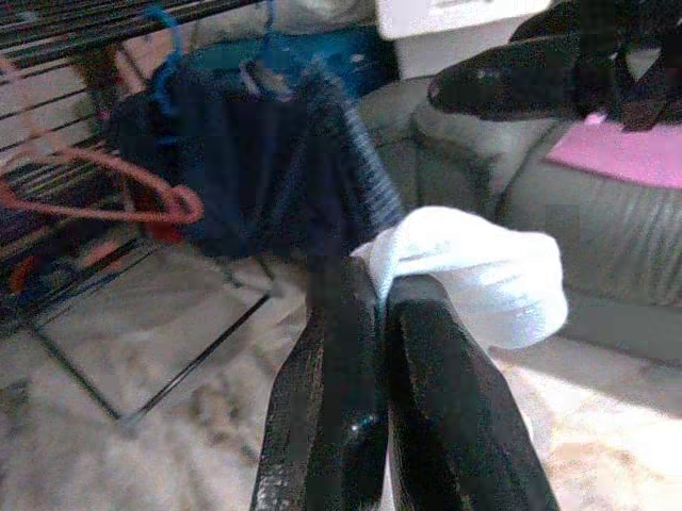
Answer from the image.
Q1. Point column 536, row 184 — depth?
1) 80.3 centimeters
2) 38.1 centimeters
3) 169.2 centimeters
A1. 1) 80.3 centimeters

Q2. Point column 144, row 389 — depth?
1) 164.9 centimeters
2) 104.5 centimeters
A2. 2) 104.5 centimeters

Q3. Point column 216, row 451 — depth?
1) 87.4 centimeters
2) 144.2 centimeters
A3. 1) 87.4 centimeters

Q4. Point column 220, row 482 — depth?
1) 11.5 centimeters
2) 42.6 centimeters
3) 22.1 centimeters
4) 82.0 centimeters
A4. 4) 82.0 centimeters

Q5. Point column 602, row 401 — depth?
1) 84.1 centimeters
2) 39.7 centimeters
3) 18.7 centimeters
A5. 1) 84.1 centimeters

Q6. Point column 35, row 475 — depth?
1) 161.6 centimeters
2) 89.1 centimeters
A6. 2) 89.1 centimeters

